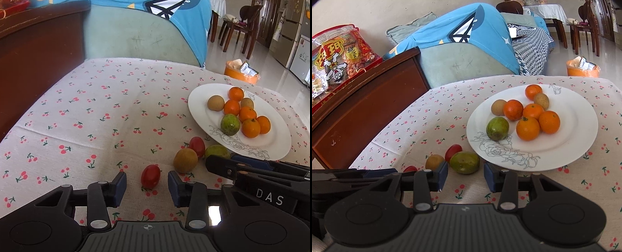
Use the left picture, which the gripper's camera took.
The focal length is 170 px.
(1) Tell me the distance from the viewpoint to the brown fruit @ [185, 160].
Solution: 17.5 cm
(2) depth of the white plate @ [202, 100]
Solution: 28.7 cm
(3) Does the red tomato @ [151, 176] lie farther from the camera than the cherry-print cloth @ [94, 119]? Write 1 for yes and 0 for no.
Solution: 0
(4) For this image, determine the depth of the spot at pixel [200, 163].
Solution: 19.5 cm
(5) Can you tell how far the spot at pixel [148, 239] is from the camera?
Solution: 5.1 cm
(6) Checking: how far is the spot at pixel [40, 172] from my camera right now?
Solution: 15.7 cm
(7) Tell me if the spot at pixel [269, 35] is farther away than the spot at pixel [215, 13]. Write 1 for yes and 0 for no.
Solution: 1
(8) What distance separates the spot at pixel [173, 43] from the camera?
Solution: 36.9 cm
